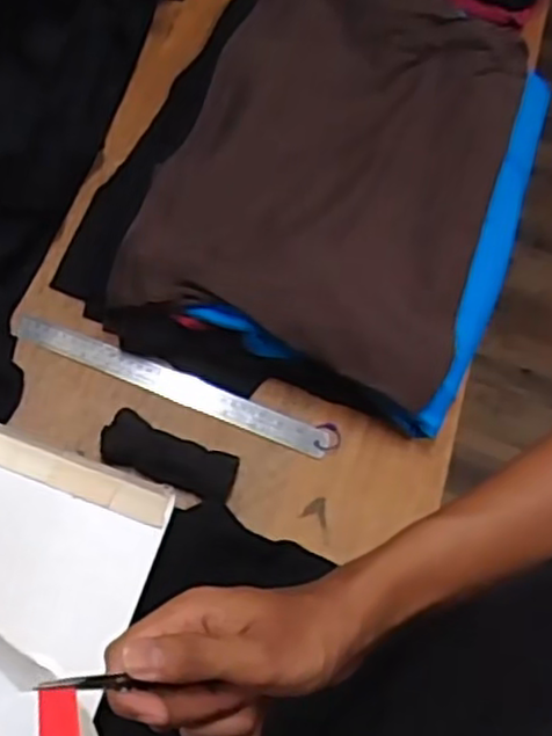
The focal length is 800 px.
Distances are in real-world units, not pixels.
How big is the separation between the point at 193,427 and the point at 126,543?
0.756 feet

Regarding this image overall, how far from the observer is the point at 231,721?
391 millimetres

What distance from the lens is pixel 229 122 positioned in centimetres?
84.0

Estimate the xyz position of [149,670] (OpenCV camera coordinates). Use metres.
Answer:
(-0.058, 0.138, 0.356)

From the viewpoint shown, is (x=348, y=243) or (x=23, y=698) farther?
(x=348, y=243)

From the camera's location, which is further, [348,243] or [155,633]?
[348,243]

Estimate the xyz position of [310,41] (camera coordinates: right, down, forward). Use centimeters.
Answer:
(3.3, -35.4, 89.0)

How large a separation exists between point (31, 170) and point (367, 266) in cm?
33.7

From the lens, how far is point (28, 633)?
0.501 meters

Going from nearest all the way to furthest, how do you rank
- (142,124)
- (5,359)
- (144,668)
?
1. (144,668)
2. (5,359)
3. (142,124)

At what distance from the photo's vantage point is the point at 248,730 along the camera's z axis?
1.295 ft

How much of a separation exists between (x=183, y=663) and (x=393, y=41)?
77.9 centimetres

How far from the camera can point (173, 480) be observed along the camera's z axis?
729 mm

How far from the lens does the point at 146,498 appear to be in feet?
1.844

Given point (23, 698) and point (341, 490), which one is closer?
point (23, 698)

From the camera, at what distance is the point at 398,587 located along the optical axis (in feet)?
1.386

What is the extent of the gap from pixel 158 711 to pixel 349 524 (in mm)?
405

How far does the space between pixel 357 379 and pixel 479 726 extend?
383mm

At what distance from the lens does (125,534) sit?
0.545 meters

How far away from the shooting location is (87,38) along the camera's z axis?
83.0cm

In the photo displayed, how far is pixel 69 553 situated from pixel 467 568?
264 millimetres

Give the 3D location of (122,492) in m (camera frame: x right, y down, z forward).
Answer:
(-0.111, 0.090, 0.561)

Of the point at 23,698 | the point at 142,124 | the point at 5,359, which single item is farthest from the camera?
the point at 142,124
